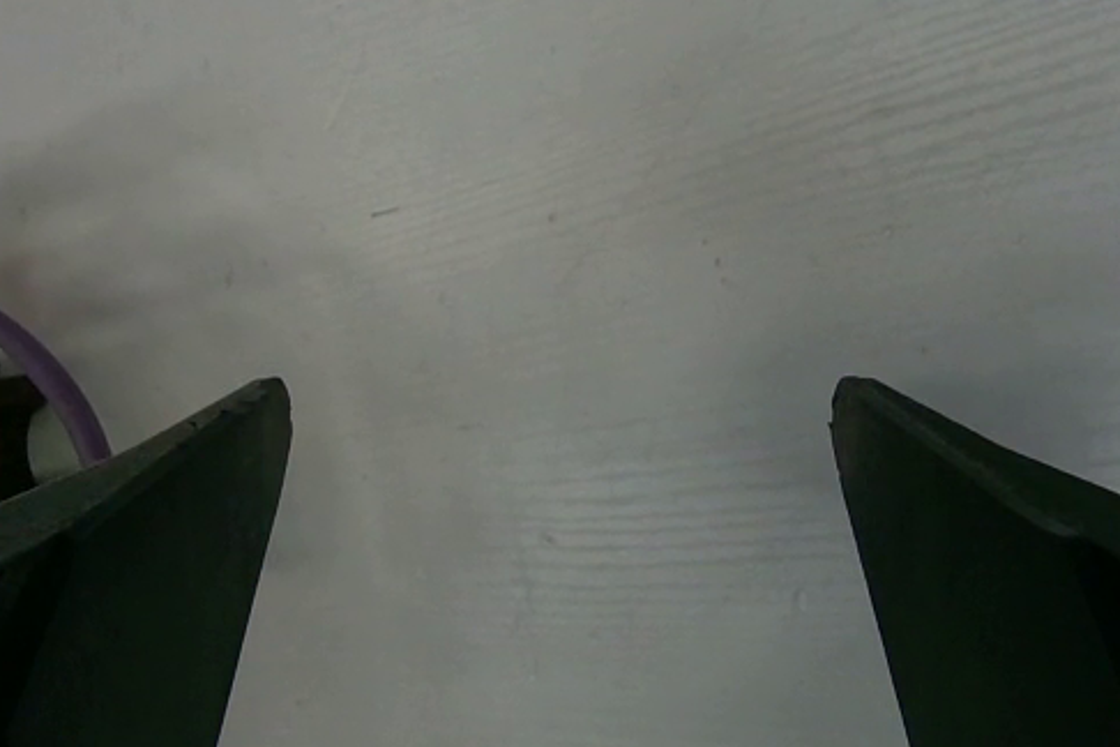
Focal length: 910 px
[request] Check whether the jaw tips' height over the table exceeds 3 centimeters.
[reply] Yes
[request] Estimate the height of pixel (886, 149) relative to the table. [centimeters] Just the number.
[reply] 0.0
